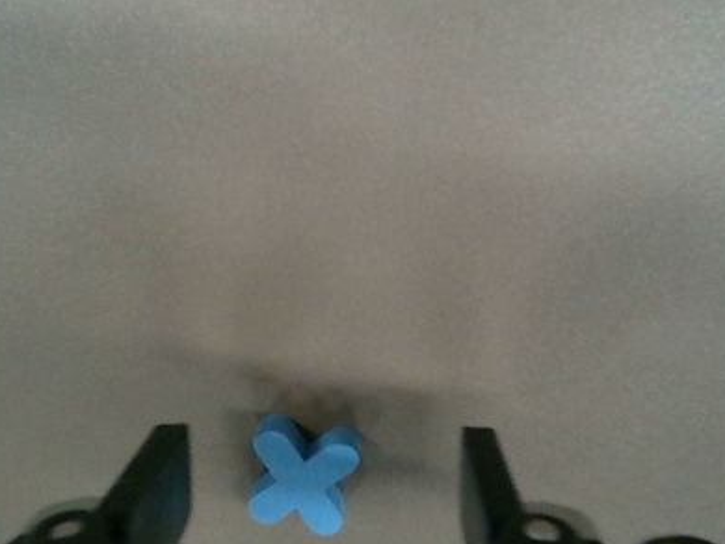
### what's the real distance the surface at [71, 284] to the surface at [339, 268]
6 centimetres

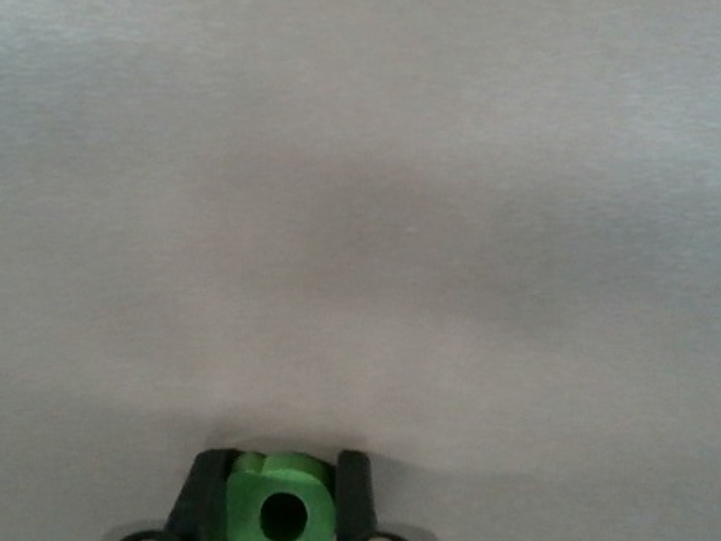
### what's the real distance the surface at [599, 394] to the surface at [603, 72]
7 centimetres

